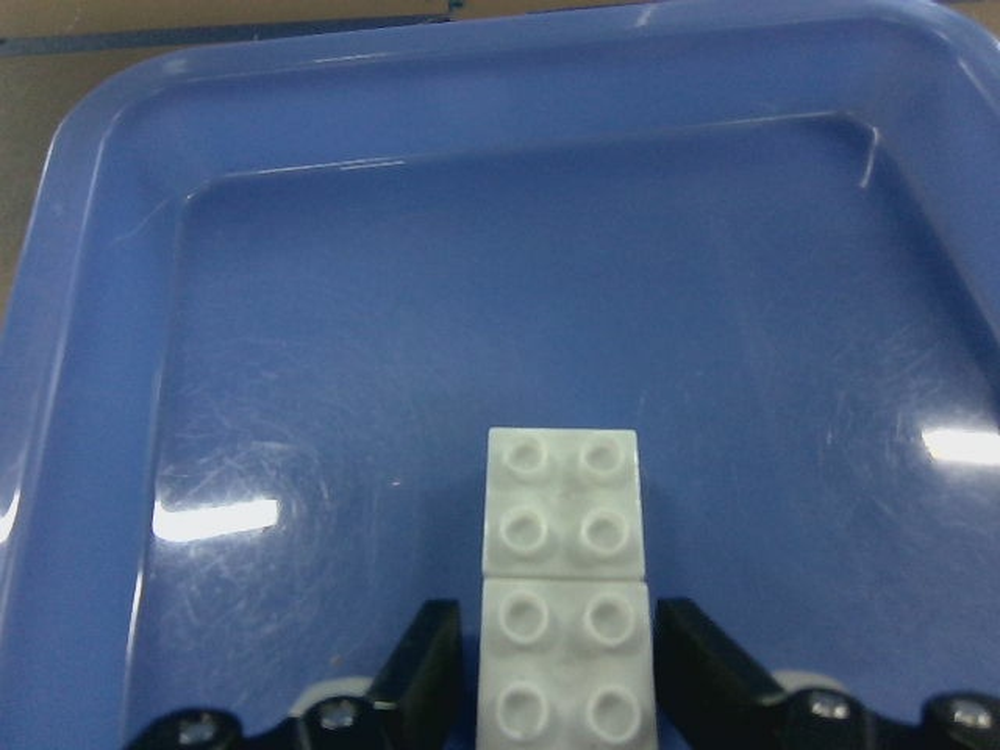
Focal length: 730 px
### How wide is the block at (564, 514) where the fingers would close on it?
3.1 centimeters

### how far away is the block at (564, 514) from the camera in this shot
14.8 centimeters

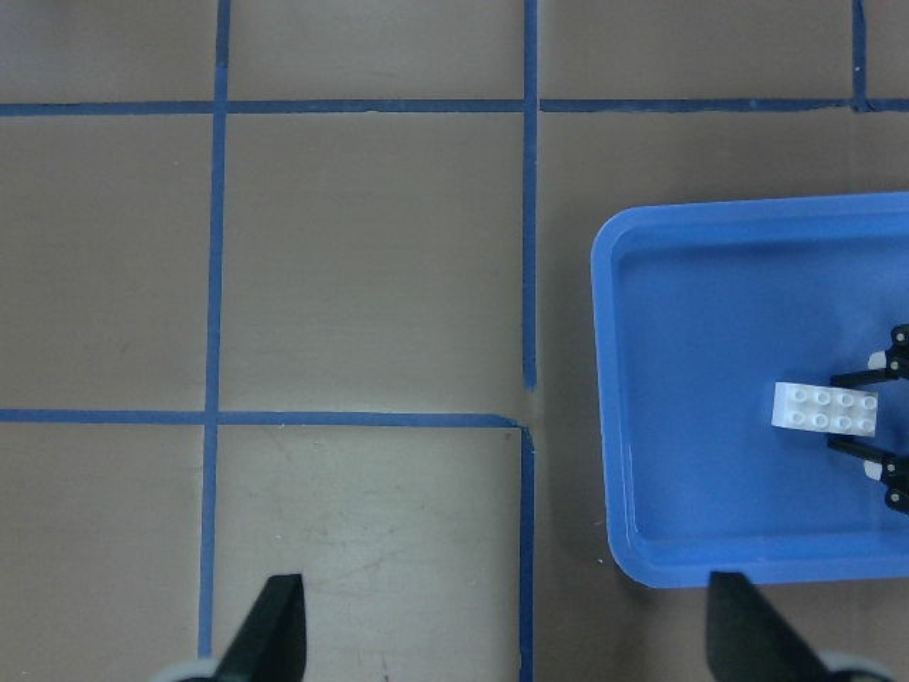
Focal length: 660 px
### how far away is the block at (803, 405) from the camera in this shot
46.6 centimeters

